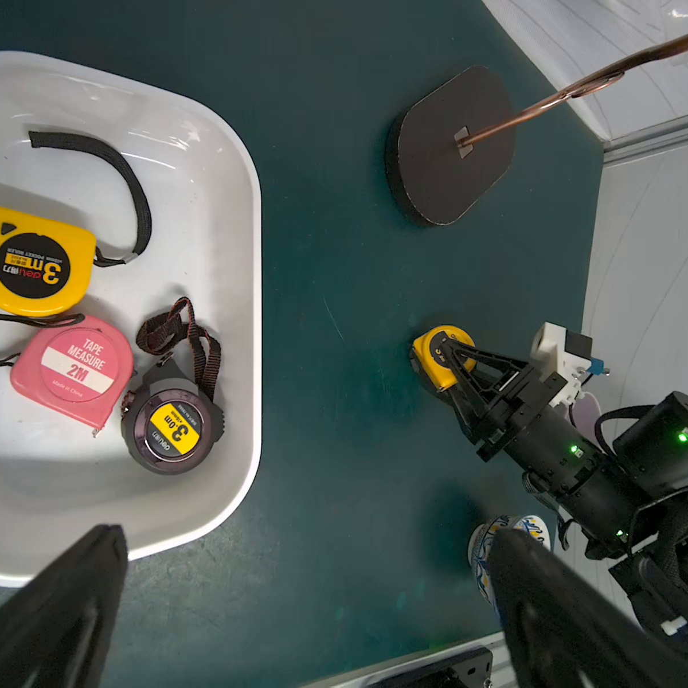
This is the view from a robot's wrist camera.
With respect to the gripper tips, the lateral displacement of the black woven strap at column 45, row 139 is 0.156 metres left.
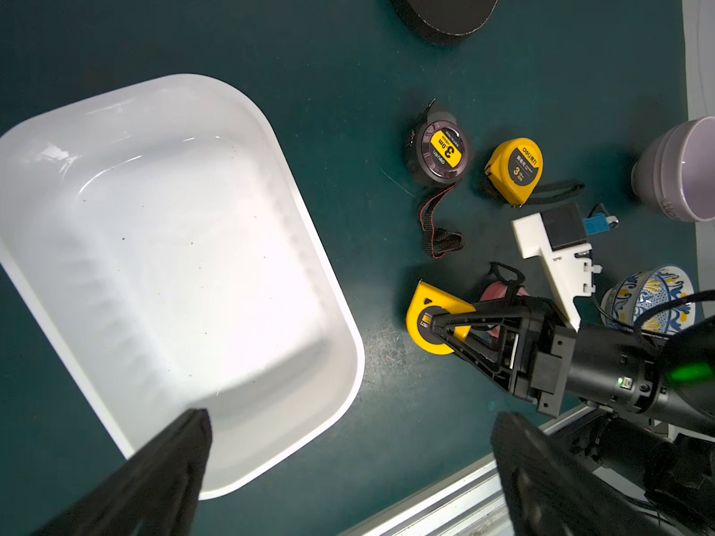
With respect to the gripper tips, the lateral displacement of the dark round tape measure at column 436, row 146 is 0.074 metres right.
